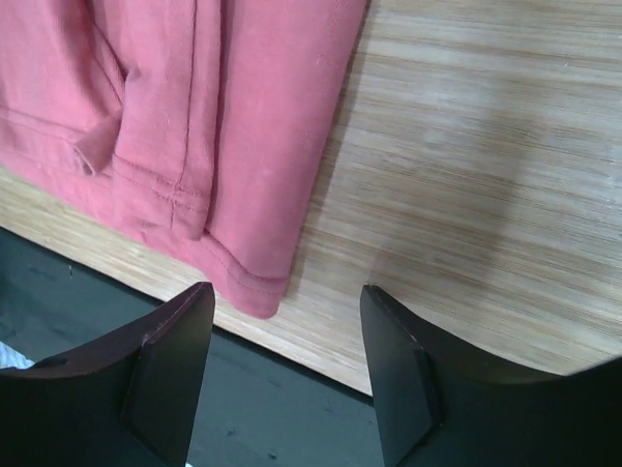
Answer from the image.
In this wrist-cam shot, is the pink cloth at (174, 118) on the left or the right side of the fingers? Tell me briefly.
I'd say left.

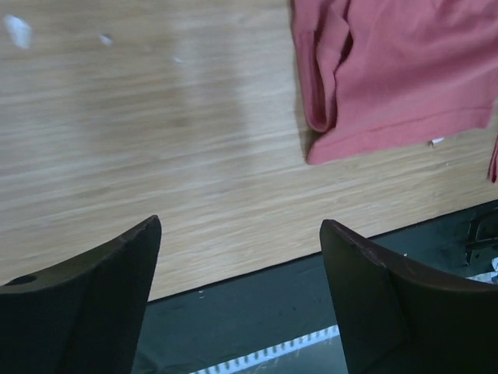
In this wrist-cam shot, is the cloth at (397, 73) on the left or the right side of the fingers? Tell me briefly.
I'd say right.

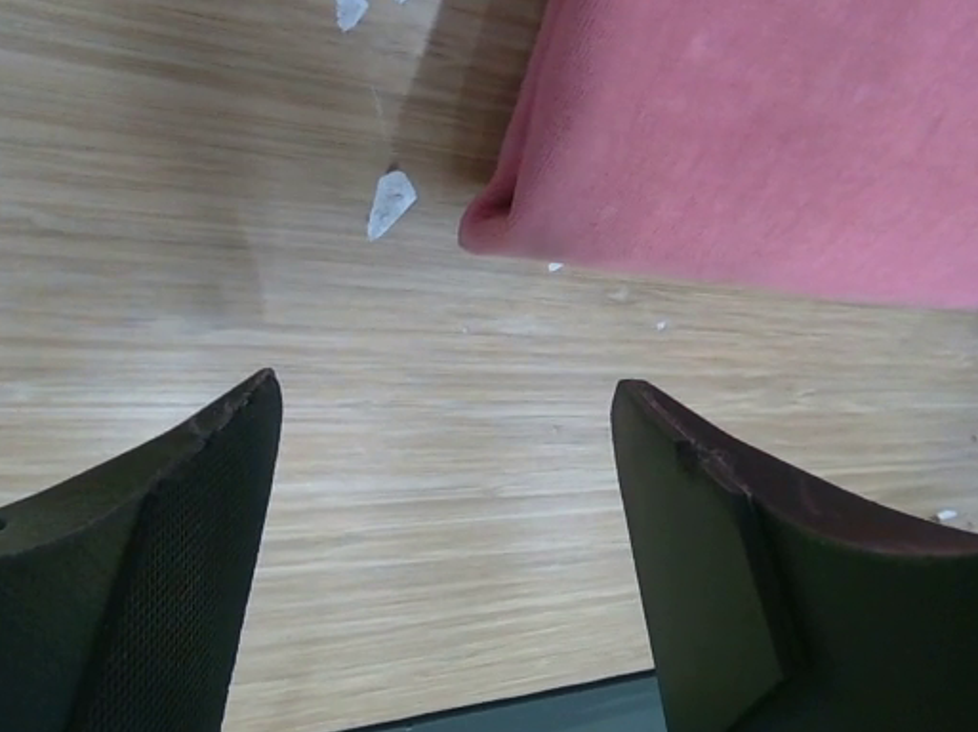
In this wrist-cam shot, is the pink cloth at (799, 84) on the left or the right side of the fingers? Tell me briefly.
I'd say right.

